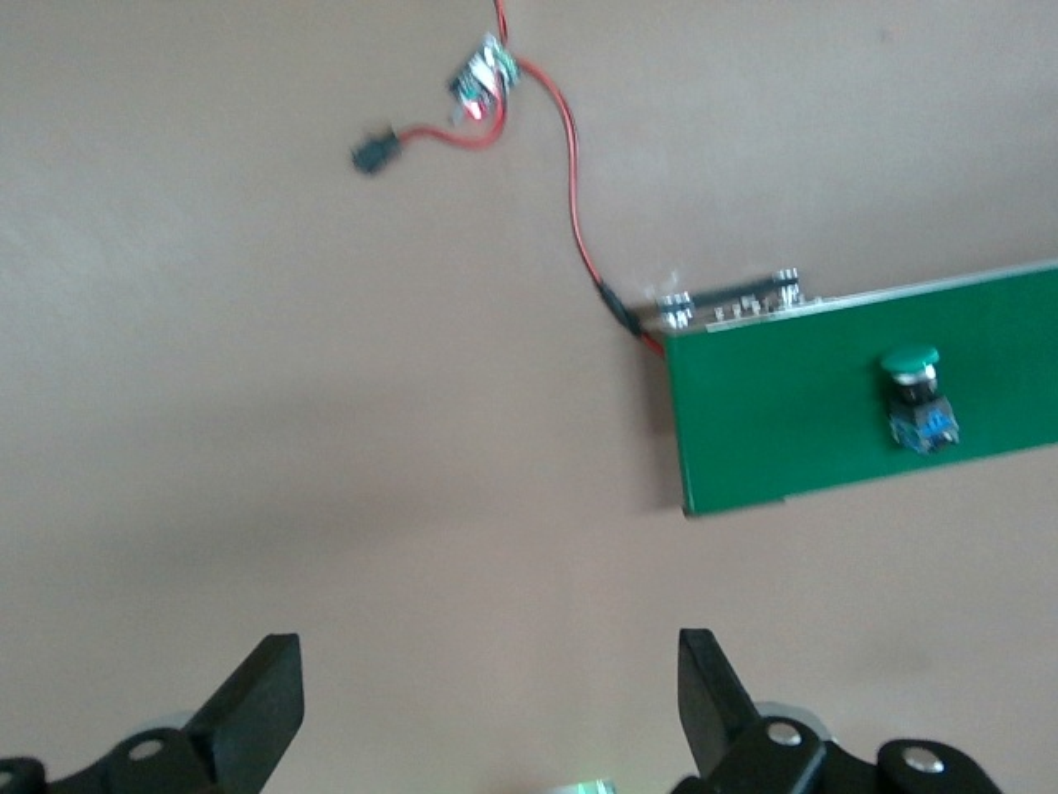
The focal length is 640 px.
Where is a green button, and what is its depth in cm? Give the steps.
Position in the image: (910, 359)
Opposite edges: (881, 362), (937, 357)
Size in the image = sqrt((937 - 881)^2 + (362 - 357)^2) = 56 px
Physical size: about 4.1 cm
Distance = focal length * physical size / size in the image = 640 * 4.1 / 56 = 46.9 cm
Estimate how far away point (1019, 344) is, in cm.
49.8
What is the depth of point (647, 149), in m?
0.52
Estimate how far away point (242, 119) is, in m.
0.49
